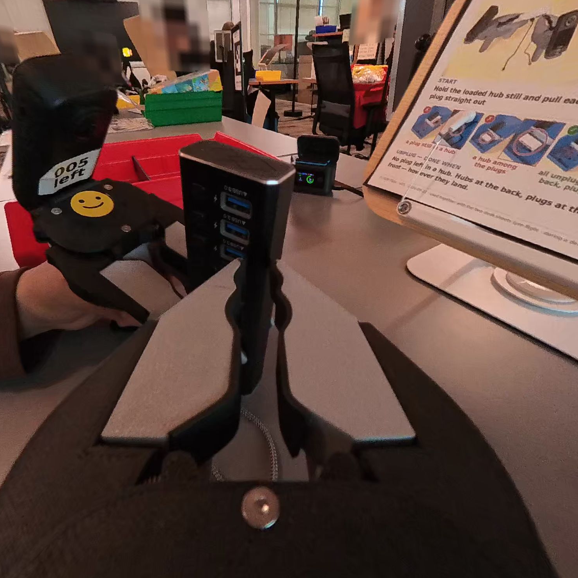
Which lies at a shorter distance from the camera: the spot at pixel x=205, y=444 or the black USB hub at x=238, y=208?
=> the spot at pixel x=205, y=444
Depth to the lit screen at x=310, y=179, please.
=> 567 mm
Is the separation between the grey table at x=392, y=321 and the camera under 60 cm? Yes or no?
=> yes
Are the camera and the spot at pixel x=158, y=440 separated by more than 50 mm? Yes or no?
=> yes
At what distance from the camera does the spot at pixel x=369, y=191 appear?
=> 343 mm
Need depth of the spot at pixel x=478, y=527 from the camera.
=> 54 mm
